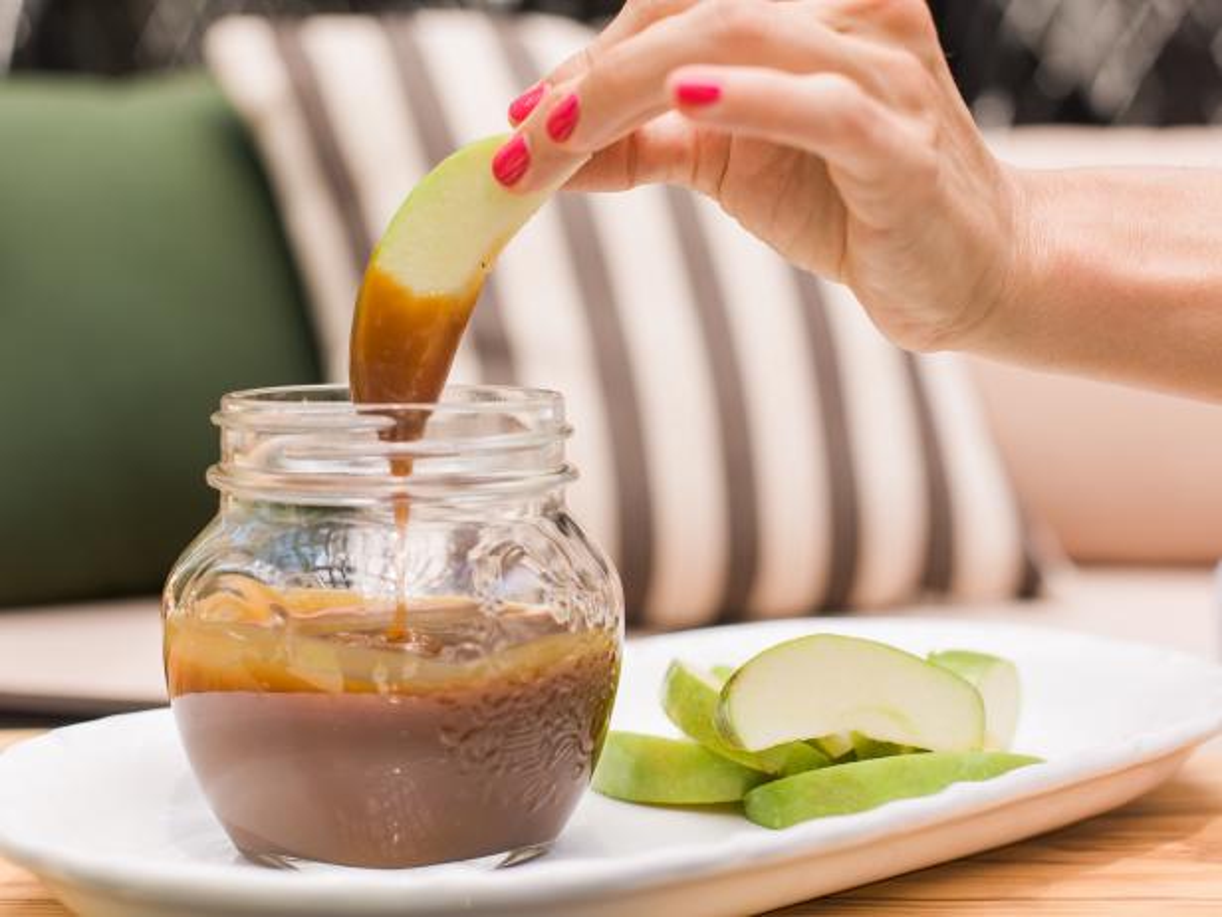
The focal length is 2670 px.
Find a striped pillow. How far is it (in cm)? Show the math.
Pixel: (641, 338)
Edges: (225, 22), (1022, 594)
Span in the image = √((1022 - 225)² + (594 - 22)²) = 981 px
Actual span ≈ 43.9 cm
Distance = focal length × actual span / span in the image = 2670 × 43.9 / 981 = 119.5 cm
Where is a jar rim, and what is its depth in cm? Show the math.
Pixel: (375, 441)
Edges: (221, 449), (570, 433)
Span in the image = √((570 - 221)² + (449 - 433)²) = 349 px
Actual span ≈ 7.9 cm
Distance = focal length × actual span / span in the image = 2670 × 7.9 / 349 = 60.4 cm
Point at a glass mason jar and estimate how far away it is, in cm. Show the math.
Pixel: (391, 630)
Edges: (387, 864), (395, 407)
Span in the image = √((395 - 387)² + (864 - 407)²) = 457 px
Actual span ≈ 10.3 cm
Distance = focal length × actual span / span in the image = 2670 × 10.3 / 457 = 60.2 cm
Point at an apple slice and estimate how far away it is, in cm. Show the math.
Pixel: (871, 785)
Edges: (744, 808), (1038, 759)
Span in the image = √((1038 - 744)² + (808 - 759)²) = 298 px
Actual span ≈ 6.9 cm
Distance = focal length × actual span / span in the image = 2670 × 6.9 / 298 = 61.8 cm
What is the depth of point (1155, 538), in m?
1.313
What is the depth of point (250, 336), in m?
1.220
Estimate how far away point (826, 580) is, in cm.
118.8
